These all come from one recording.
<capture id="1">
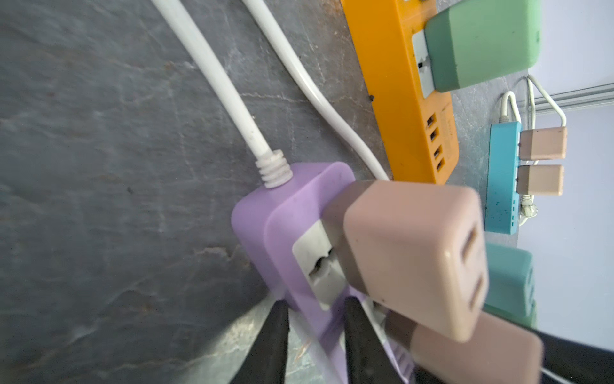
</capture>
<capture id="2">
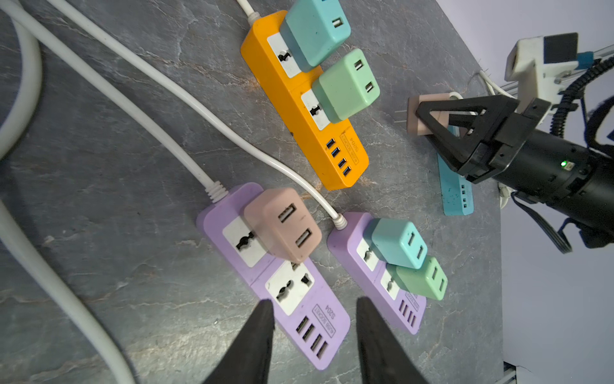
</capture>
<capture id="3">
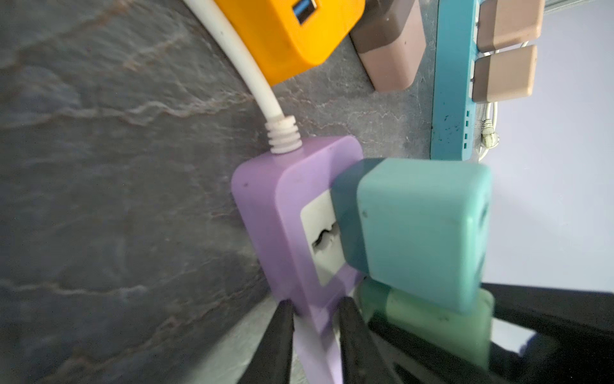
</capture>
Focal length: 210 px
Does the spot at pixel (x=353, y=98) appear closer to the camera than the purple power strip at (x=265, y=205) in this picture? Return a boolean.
False
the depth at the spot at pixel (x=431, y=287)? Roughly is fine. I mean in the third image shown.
7 centimeters
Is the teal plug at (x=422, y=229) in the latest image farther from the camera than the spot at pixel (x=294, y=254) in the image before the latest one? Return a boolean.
False
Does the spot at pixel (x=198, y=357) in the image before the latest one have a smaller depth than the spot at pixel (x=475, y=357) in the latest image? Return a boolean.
False
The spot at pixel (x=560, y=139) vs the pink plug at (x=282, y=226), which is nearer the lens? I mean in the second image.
The pink plug at (x=282, y=226)
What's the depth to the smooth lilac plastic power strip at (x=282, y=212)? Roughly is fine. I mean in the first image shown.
7 centimeters
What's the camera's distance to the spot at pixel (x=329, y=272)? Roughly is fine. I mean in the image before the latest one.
23 centimeters
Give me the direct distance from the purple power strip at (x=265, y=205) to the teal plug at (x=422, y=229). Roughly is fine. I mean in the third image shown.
5 centimeters
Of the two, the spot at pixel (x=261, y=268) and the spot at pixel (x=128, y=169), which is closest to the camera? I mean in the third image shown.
The spot at pixel (x=128, y=169)
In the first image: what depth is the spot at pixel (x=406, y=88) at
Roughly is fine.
13 centimeters
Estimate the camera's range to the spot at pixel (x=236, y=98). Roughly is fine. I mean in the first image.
9 centimeters
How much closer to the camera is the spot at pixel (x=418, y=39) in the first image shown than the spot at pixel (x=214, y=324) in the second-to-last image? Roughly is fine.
4 centimeters
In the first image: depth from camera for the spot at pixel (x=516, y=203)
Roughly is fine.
33 centimeters
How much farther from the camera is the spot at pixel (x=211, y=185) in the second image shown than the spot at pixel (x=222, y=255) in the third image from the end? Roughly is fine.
7 centimeters
